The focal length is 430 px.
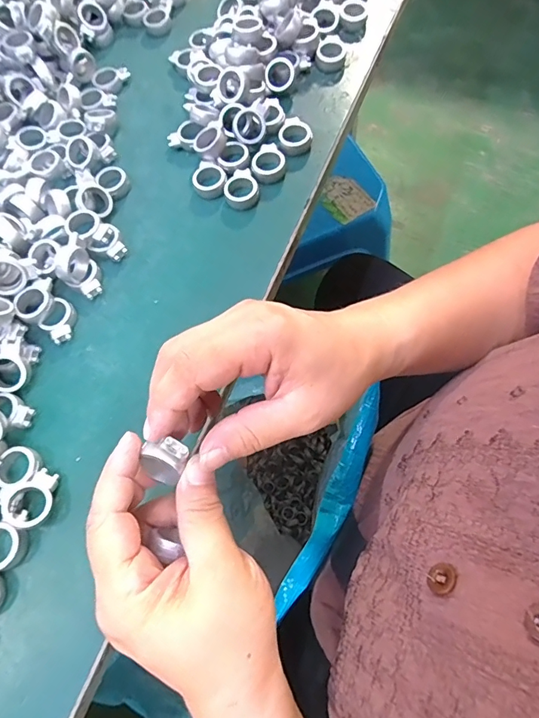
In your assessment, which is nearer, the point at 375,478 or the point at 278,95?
the point at 375,478

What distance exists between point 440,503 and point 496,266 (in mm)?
159

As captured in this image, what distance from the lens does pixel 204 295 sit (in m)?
0.302

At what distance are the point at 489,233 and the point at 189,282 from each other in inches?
42.46

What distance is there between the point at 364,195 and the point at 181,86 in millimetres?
331

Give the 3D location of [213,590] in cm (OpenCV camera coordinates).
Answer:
(-2.3, 9.6, 17.8)

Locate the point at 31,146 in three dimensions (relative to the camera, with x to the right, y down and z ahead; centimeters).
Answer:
(-20.0, -17.9, 36.0)

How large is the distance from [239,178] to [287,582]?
12.39 inches

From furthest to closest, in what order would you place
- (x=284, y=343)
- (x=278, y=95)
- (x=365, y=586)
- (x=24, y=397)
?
(x=278, y=95)
(x=24, y=397)
(x=365, y=586)
(x=284, y=343)

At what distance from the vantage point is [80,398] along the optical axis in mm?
285

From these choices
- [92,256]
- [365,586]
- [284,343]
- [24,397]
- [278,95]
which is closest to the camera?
[284,343]

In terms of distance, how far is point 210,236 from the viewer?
32.0 centimetres

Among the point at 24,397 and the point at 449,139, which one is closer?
the point at 24,397

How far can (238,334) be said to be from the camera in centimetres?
18.6

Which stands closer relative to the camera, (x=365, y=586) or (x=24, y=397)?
(x=365, y=586)

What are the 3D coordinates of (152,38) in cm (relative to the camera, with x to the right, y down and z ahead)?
(-11.3, -30.8, 41.2)

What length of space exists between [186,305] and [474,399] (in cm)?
19.1

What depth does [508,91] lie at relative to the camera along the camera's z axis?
1304 millimetres

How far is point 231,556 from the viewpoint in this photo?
0.189 metres

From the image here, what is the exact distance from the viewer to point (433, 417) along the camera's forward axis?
0.246 meters

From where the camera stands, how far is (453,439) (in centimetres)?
21.3

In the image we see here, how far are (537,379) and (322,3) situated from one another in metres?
0.376

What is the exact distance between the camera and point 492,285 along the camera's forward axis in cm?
26.4
